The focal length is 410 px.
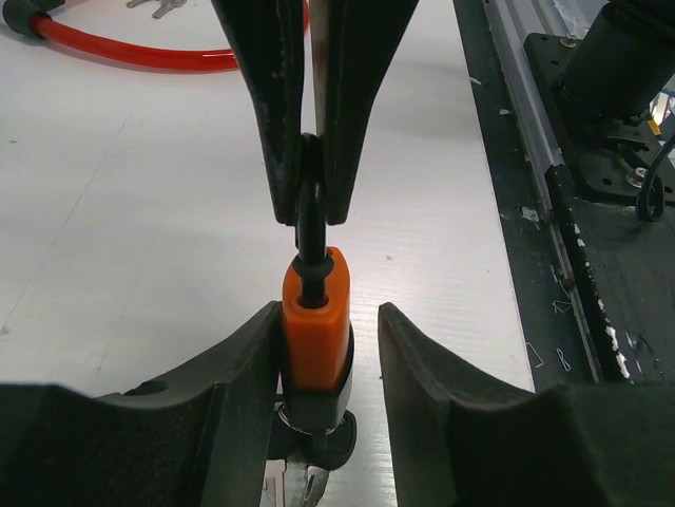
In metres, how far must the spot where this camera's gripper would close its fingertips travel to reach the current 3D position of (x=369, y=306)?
0.056

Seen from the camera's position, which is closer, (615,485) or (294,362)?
(615,485)

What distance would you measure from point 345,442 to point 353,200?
0.439 feet

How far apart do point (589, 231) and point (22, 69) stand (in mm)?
389

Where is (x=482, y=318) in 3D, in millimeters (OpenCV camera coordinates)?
(71, 30, 205)

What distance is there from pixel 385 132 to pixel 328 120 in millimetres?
212

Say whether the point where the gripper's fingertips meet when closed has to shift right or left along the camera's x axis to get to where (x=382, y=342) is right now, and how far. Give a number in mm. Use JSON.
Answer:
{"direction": "right", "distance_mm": 18}

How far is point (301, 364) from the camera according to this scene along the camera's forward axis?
4.48 inches

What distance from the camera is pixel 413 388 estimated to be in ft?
0.279

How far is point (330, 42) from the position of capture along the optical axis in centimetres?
6.8

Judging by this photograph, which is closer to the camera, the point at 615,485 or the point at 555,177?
the point at 615,485

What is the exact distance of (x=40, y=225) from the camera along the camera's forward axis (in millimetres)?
209

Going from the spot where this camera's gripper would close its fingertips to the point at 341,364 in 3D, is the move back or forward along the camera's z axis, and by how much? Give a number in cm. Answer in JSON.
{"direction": "back", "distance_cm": 3.0}

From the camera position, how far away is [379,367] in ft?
0.605

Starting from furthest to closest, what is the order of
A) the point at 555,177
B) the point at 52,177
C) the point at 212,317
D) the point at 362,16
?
the point at 555,177 → the point at 52,177 → the point at 212,317 → the point at 362,16

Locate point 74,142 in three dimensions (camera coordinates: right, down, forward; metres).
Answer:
(-0.162, -0.071, 0.246)

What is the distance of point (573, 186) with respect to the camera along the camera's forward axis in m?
0.265

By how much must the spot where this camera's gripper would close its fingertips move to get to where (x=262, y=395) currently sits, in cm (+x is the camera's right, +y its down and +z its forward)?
(-1.6, 1.7, -4.3)

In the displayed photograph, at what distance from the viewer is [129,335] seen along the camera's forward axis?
18.1cm

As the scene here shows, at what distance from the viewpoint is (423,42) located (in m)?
0.358

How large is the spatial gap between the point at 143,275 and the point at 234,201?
0.063 metres

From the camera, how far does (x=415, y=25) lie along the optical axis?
0.374 m

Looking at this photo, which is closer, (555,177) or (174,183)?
(174,183)

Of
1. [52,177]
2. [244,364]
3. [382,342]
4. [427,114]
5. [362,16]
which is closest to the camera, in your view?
[362,16]

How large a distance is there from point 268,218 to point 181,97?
0.124 m

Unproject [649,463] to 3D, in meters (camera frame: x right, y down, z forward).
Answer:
(0.024, 0.016, 0.031)

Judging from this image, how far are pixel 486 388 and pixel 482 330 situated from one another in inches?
5.27
